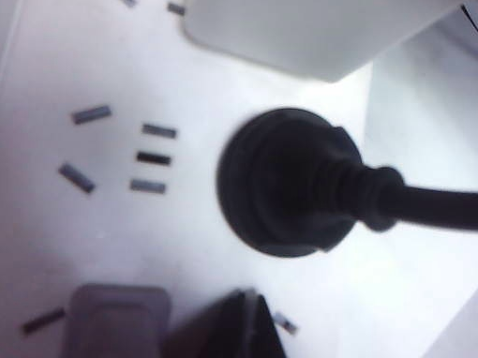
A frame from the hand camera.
**Question:** If the socket at pixel column 96, row 50 were pushed directly away from the black round plug at pixel column 287, row 186, would it move to the right or left in the image?
**Answer:** left

**Question:** Which vertical rule-of-thirds line is the socket at pixel column 96, row 50 nearer to: left or right?
**Answer:** left

